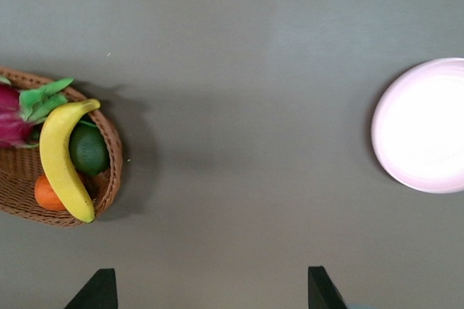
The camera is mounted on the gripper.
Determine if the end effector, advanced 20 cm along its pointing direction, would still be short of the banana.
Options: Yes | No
Yes
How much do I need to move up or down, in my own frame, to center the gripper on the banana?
0.4 cm up
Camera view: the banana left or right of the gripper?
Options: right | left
left
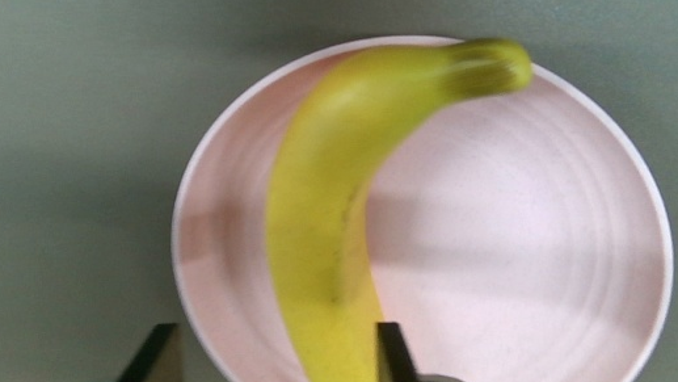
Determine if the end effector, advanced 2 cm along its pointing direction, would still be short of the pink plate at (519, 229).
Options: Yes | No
Yes
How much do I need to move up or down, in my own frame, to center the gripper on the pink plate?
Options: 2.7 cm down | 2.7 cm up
2.7 cm up
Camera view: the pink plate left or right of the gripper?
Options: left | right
right
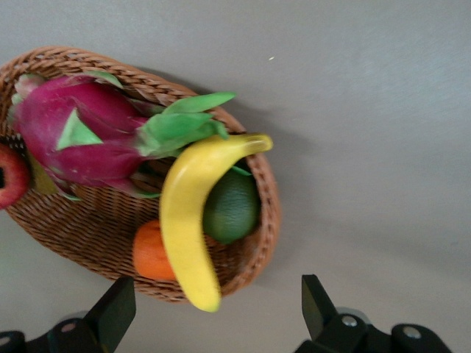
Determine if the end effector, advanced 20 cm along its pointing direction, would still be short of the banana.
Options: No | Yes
No
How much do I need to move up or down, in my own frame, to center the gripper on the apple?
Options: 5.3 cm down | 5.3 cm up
5.3 cm up
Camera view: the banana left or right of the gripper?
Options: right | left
left
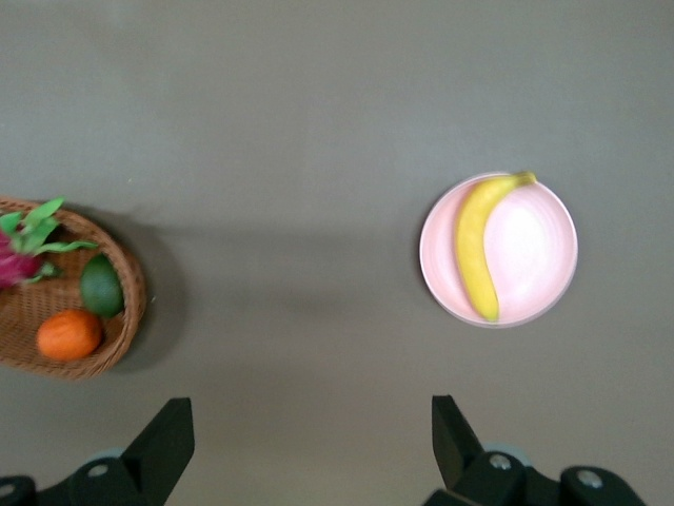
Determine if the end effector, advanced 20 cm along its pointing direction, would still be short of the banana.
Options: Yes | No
Yes
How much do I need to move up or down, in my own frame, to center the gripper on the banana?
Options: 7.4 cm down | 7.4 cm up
7.4 cm up
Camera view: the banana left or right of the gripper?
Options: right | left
right
